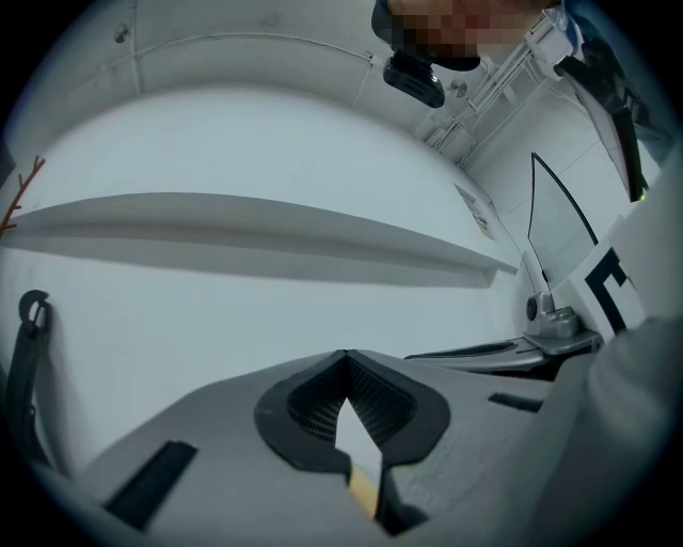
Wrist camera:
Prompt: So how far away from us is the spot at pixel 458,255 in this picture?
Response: about 78.1 cm

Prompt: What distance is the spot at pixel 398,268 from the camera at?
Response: about 69.2 cm

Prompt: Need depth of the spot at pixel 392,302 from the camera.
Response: about 60.8 cm

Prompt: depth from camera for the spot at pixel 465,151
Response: about 156.8 cm

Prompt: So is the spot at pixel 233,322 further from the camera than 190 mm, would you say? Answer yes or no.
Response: yes

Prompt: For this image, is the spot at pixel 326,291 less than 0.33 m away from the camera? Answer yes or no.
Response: no

